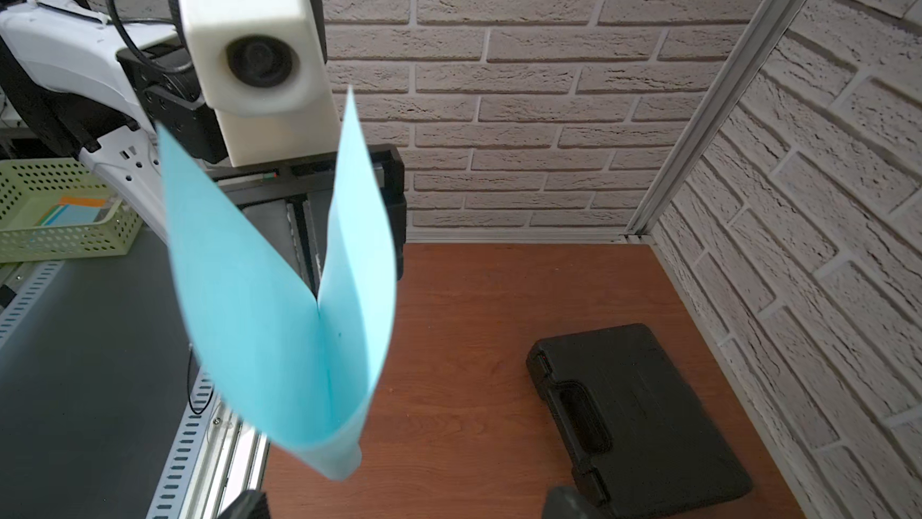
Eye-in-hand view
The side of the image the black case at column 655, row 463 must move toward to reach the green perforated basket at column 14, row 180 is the left.
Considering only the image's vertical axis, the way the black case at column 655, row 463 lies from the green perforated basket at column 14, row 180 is down.
